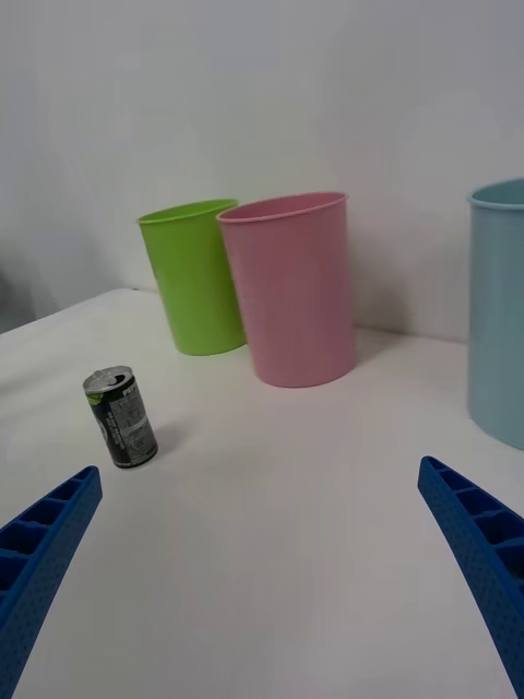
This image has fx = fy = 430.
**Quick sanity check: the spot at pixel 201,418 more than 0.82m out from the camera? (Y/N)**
N

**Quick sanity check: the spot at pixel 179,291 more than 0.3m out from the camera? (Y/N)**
Y

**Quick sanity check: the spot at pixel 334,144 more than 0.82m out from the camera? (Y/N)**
N

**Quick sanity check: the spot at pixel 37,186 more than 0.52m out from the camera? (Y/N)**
Y

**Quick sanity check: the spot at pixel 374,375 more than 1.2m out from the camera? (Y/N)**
N

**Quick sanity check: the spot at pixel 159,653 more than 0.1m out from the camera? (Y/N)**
Y

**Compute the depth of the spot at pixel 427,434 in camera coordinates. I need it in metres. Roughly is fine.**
approximately 0.44m

